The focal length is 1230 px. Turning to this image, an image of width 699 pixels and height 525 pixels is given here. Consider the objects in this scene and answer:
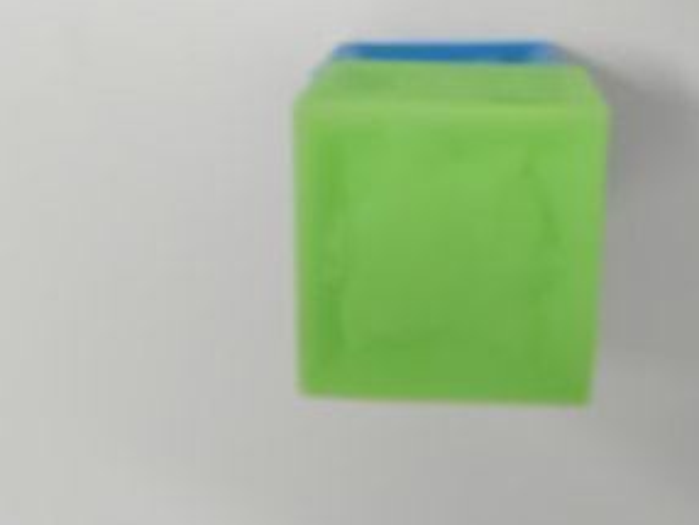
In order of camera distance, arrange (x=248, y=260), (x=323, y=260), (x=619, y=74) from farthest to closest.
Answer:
(x=248, y=260)
(x=619, y=74)
(x=323, y=260)

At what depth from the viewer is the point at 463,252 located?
0.215 m

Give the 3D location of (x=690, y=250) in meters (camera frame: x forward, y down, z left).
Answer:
(0.315, -0.003, -0.089)

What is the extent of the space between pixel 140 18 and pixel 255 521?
5.49 inches

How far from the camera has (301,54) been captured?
0.311 m

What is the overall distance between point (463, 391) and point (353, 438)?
0.121 meters

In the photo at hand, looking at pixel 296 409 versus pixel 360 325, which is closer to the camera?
pixel 360 325

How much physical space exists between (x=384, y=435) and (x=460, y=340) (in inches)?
4.86

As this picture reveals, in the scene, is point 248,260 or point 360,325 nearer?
point 360,325

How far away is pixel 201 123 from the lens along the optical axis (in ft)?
1.044

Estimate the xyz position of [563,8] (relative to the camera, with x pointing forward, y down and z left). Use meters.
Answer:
(0.302, -0.063, -0.053)

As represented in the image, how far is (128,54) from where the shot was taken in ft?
1.034

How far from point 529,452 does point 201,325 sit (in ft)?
0.311

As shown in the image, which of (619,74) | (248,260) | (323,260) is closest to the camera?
(323,260)

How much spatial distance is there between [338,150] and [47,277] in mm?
146

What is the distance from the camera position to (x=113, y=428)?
34.4 centimetres

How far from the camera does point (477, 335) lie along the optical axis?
0.719 feet

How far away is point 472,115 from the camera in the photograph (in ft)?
0.687

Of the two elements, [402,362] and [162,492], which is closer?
[402,362]

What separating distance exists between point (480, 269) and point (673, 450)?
0.467 ft

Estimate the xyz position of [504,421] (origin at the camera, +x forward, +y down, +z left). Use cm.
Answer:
(33.4, 4.3, -4.2)

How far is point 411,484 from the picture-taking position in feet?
1.120

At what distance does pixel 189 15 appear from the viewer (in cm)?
31.1
